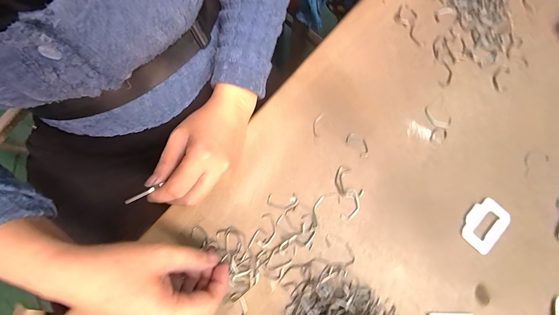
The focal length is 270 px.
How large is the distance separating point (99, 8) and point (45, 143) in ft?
0.98

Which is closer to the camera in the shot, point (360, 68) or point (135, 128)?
point (135, 128)

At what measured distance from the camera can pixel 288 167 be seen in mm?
313

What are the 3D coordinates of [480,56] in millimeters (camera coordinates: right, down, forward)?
(253, -127, 342)

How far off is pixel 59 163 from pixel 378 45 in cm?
43.6

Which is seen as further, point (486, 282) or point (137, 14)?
point (486, 282)

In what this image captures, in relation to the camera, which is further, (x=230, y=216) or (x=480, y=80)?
(x=480, y=80)

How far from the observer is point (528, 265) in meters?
0.30

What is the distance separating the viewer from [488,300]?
0.954 ft

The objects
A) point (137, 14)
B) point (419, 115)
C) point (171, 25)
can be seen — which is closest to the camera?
point (137, 14)

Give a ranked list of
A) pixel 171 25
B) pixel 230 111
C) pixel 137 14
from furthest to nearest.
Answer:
pixel 230 111, pixel 171 25, pixel 137 14

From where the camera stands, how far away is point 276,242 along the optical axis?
0.30 meters

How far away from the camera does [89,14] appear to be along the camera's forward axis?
0.508ft

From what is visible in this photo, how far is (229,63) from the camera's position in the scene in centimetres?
27.9

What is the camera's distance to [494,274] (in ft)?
0.98

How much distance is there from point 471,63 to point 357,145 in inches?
7.24

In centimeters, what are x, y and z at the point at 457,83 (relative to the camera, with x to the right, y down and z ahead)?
(21.9, -9.1, 33.5)

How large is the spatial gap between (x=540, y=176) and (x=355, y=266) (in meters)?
0.24

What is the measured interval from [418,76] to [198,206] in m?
0.31

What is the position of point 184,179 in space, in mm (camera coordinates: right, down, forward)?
(-84, 19, 238)

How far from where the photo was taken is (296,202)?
0.31 metres

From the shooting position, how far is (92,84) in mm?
195

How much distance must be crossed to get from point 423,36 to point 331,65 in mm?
126
